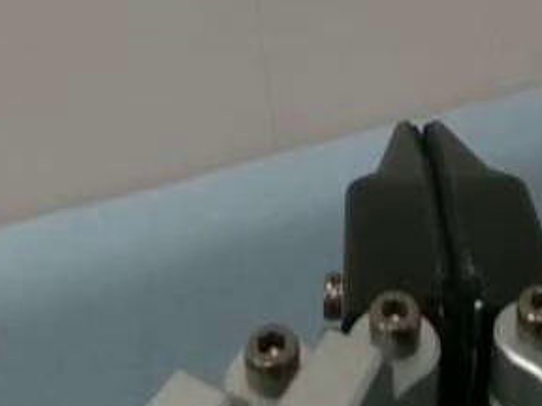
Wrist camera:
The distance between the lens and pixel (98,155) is 62cm.
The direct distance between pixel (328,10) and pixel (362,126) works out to 10cm.
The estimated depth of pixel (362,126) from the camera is 64cm.
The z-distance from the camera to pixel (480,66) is 64cm.
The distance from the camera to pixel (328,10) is 61cm.
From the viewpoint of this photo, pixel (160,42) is 60cm away.
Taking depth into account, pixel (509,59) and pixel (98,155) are 43cm apart.
